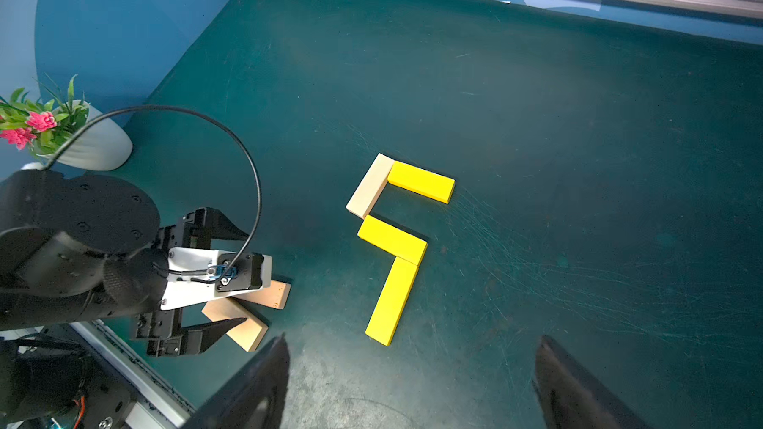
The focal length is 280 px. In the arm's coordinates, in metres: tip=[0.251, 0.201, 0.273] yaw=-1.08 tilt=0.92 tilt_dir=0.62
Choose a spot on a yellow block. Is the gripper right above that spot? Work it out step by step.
Yellow block: at (390, 304)
Spot straight below the gripper: (441, 352)
Error right in the picture ≈ -0.059 m
Error up in the picture ≈ 0.049 m
Picture right, in the arm's axes = (cos(yaw), sin(yaw)) = (cos(-1.08), sin(-1.08)) = (0.471, -0.882)
Picture up, in the arm's axes = (-sin(yaw), cos(yaw)) = (0.882, 0.471)
Move = error right × picture right + error up × picture up = -0.059 × (0.471, -0.882) + 0.049 × (0.882, 0.471) = (0.015, 0.075) m
New position = tip + move = (0.251, 0.201) + (0.015, 0.075) = (0.266, 0.276) m
Length of the move = √(0.015² + 0.075²) = 0.076 m
Lined up (within 0.02 m)? 0.076 ≥ 0.02, so no
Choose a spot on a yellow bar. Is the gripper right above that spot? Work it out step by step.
Yellow bar: at (402, 244)
Spot straight below the gripper: (441, 352)
Error right in the picture ≈ -0.045 m
Error up in the picture ≈ 0.116 m
Picture right, in the arm's axes = (cos(yaw), sin(yaw)) = (cos(-1.08), sin(-1.08)) = (0.471, -0.882)
Picture up, in the arm's axes = (-sin(yaw), cos(yaw)) = (0.882, 0.471)
Move = error right × picture right + error up × picture up = -0.045 × (0.471, -0.882) + 0.116 × (0.882, 0.471) = (0.081, 0.094) m
New position = tip + move = (0.251, 0.201) + (0.081, 0.094) = (0.332, 0.295) m
Length of the move = √(0.081² + 0.094²) = 0.124 m
Lined up (within 0.02 m)? 0.124 ≥ 0.02, so no
